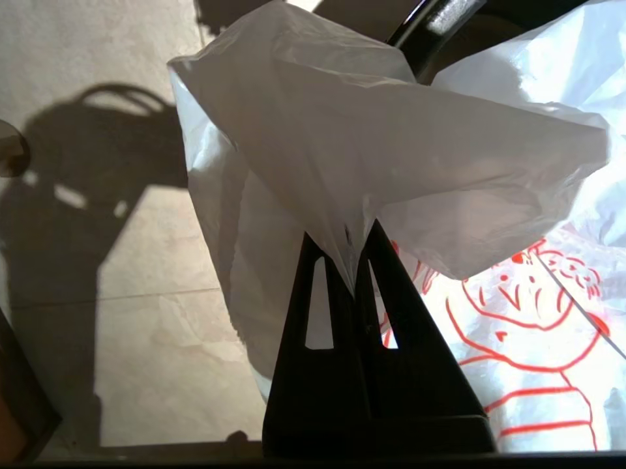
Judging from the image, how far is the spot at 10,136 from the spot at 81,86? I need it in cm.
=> About 9 cm apart.
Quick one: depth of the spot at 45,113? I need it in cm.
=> About 40 cm from the camera.
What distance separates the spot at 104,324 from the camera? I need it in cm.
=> Its depth is about 50 cm.
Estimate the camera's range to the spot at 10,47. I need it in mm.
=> The spot at 10,47 sits about 374 mm away.
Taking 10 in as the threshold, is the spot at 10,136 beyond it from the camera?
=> yes
